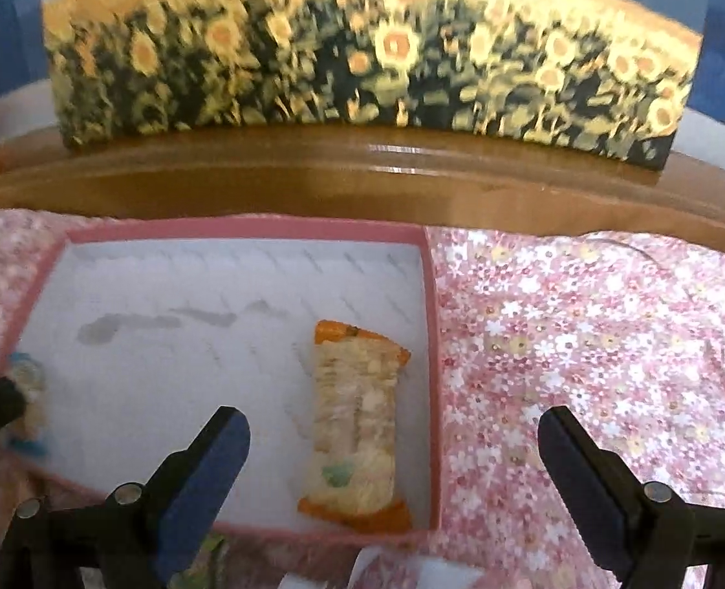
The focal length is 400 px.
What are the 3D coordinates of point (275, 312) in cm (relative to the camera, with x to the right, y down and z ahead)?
(-5.3, 1.1, 23.8)

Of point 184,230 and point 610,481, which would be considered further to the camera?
point 184,230

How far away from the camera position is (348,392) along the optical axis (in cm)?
18.8

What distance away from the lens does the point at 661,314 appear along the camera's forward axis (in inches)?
8.75

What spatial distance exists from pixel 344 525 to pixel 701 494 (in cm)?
21.0

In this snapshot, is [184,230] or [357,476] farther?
[184,230]

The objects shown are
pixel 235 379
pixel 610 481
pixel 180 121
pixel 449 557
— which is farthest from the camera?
pixel 180 121

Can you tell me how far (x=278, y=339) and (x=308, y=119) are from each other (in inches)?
5.60

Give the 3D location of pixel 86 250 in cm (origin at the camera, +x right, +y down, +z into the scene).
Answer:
(-22.2, -3.5, 26.3)

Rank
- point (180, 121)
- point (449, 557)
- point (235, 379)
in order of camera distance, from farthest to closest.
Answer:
1. point (180, 121)
2. point (235, 379)
3. point (449, 557)

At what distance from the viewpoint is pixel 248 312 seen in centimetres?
23.9

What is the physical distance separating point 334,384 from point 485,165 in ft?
0.52

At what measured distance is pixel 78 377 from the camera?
208 millimetres

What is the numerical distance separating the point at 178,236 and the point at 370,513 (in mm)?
214

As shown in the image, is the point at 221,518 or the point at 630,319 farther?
the point at 630,319

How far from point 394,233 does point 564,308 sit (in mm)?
120

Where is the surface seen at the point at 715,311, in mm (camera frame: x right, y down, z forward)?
(265, 12, 213)

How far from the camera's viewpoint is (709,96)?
232 mm

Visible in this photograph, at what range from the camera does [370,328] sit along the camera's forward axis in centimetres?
22.9

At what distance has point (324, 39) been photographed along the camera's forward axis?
0.681ft

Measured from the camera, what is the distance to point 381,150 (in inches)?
9.30

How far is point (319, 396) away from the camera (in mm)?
189

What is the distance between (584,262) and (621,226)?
47 millimetres
